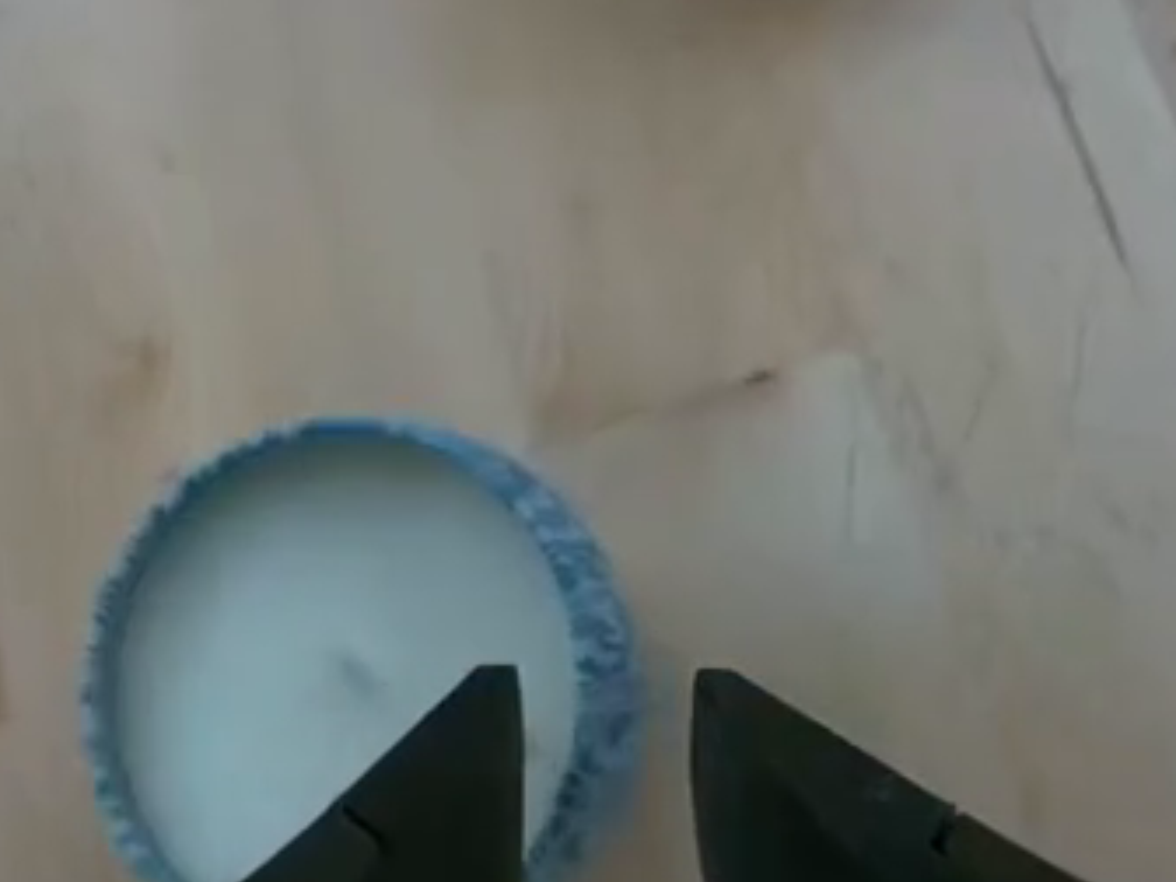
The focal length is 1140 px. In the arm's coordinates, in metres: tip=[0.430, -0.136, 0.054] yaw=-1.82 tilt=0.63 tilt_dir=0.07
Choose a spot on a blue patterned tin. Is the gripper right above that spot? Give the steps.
Blue patterned tin: at (355, 708)
Spot straight below the gripper: (620, 716)
Error right in the image: about -0.028 m
Error up in the image: about 0.002 m
Image right, in the arm's axes = (cos(yaw), sin(yaw)) = (cos(-1.82), sin(-1.82)) = (-0.247, -0.969)
Image up, in the arm's axes = (-sin(yaw), cos(yaw)) = (0.969, -0.247)
Move = error right * image right + error up * image up = -0.028 * (-0.247, -0.969) + 0.002 * (0.969, -0.247) = (0.009, 0.027) m
Target = tip + move = (0.430, -0.136) + (0.009, 0.027) = (0.439, -0.109) m
Length of the move = sqrt(0.009^2 + 0.027^2) = 0.028 m
Lined up (within 0.02 m)? 0.028 >= 0.02, so no
